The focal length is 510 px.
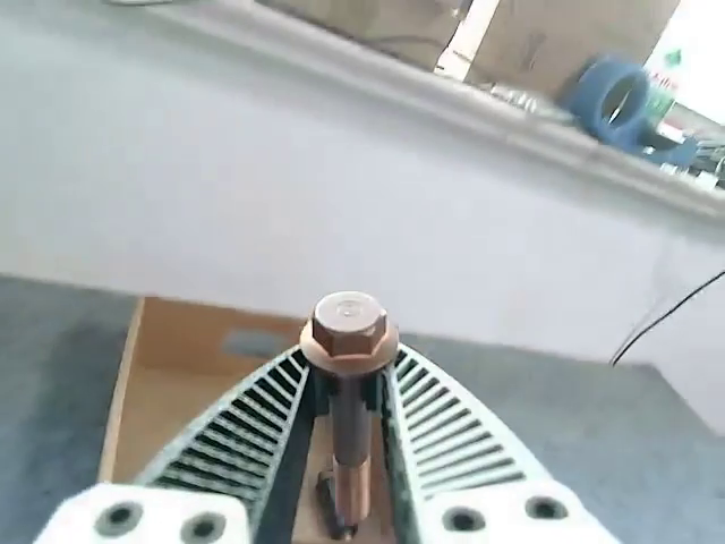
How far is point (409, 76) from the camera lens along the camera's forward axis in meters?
0.42

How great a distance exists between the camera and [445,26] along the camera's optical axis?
429 mm

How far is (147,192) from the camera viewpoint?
42.4 centimetres

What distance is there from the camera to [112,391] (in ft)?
1.26

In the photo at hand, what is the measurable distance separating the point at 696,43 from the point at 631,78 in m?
0.12

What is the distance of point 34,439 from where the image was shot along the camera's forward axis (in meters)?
0.33

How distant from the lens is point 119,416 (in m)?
0.28

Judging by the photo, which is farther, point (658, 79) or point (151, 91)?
point (658, 79)

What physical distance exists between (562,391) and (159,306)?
18.32 inches

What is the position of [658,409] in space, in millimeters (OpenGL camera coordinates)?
(375, -175, -648)

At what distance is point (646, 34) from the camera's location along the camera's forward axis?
507 mm

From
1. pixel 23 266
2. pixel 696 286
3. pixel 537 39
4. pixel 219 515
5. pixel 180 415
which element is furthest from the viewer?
pixel 696 286

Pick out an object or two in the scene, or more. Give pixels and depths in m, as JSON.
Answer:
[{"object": "bolt", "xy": [348, 328], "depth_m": 0.110}]

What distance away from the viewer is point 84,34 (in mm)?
354

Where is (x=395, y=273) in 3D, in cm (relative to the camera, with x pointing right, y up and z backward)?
(3.6, -0.3, -53.7)

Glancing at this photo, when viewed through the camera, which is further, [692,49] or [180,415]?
[692,49]

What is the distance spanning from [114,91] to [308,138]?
150 millimetres

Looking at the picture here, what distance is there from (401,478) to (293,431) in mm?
24
